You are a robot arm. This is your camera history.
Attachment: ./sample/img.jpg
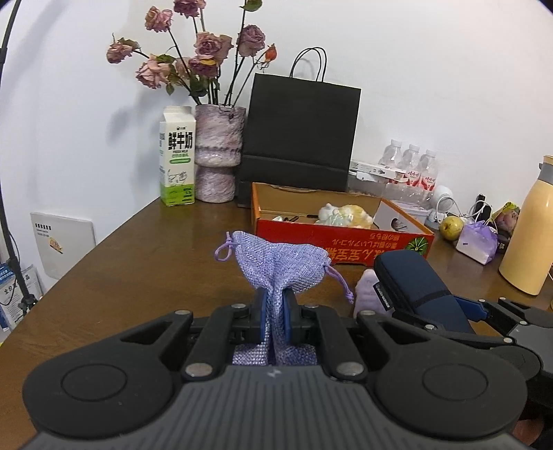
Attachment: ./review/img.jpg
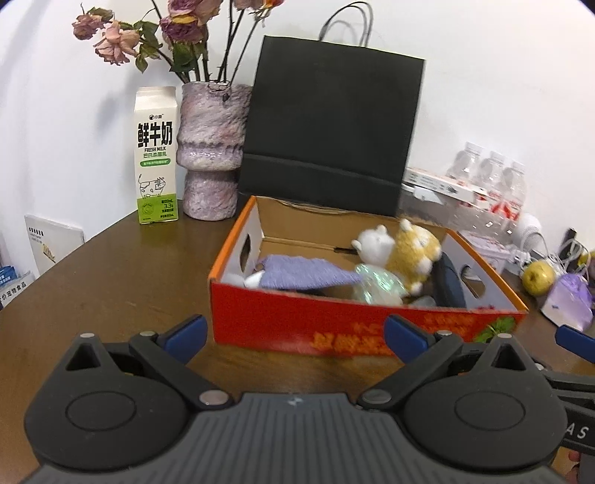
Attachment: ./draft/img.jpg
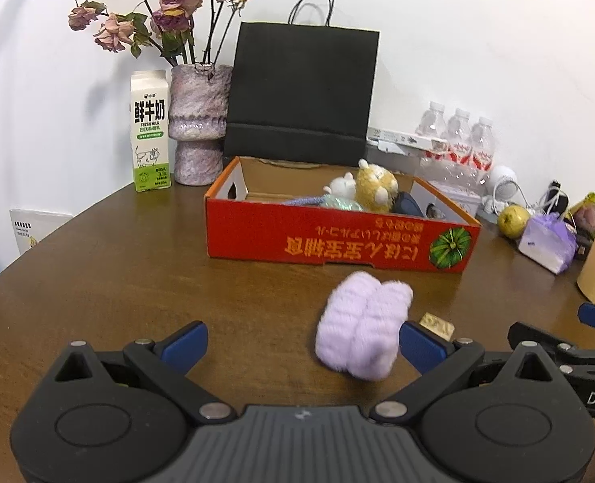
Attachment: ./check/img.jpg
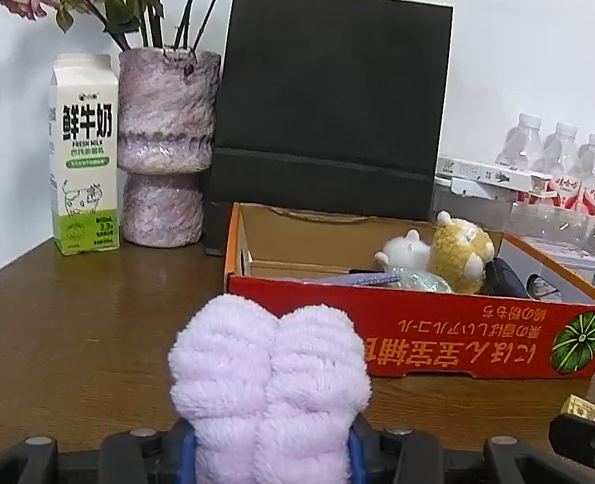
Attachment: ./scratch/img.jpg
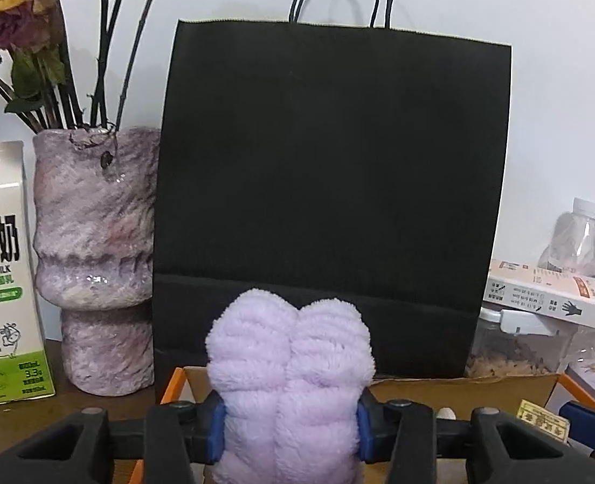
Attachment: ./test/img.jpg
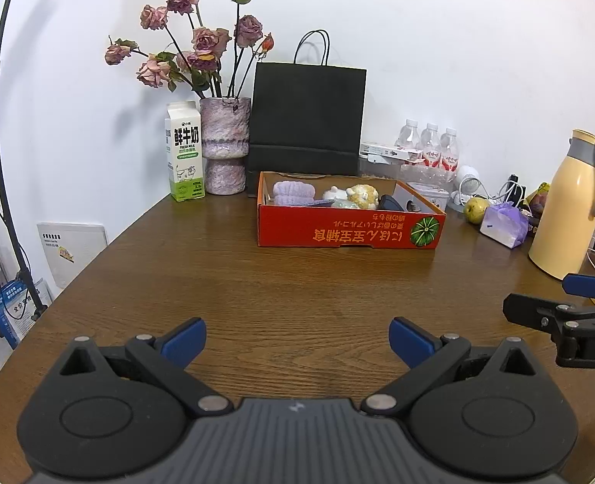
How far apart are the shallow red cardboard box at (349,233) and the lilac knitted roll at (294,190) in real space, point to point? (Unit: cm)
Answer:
13.8 cm
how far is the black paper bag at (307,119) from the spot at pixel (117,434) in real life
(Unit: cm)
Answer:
64.6 cm
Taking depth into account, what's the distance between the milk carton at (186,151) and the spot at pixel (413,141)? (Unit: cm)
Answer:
57.3 cm
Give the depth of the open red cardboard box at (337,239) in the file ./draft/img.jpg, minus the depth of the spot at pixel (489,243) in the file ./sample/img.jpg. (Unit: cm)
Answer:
-14.6 cm
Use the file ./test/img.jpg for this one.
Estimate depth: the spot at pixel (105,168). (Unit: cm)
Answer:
75.7 cm
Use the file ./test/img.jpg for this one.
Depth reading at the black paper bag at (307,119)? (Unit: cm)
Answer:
60.2 cm
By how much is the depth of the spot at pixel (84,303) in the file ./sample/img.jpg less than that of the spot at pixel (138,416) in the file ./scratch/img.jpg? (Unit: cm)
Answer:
6.2 cm
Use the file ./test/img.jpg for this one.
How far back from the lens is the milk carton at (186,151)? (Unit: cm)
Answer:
59.2 cm
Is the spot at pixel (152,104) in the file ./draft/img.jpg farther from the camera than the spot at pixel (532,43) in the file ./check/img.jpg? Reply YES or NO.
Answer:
NO
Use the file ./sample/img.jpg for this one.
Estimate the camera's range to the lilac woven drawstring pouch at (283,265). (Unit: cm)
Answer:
16.9 cm
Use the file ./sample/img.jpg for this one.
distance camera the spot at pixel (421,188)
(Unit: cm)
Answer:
65.6 cm
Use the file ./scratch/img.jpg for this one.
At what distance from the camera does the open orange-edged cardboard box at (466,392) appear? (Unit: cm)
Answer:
28.2 cm
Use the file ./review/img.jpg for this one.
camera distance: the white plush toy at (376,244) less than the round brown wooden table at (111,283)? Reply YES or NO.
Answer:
NO
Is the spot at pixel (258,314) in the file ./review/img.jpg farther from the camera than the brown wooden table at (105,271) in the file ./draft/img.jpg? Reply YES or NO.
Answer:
NO
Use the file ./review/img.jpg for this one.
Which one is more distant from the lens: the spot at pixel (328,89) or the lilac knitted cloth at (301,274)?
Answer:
the spot at pixel (328,89)
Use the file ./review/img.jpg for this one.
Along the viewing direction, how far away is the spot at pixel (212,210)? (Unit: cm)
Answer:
46.3 cm
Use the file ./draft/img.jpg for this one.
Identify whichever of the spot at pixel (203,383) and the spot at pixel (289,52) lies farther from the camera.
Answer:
the spot at pixel (289,52)
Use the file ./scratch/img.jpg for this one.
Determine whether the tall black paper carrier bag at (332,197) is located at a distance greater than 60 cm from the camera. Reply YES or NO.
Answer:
NO
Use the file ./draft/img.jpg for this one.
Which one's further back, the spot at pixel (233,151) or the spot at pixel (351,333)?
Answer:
the spot at pixel (233,151)
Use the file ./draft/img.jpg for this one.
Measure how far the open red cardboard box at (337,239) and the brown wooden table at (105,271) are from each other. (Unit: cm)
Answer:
26.1 cm
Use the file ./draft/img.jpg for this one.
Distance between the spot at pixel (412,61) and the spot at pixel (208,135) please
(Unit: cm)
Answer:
44.4 cm
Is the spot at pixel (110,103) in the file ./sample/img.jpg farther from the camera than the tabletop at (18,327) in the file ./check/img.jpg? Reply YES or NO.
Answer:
YES
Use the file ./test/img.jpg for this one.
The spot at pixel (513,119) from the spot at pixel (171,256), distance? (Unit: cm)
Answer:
99.4 cm
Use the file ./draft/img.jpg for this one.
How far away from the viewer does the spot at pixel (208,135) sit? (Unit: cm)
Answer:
50.9 cm
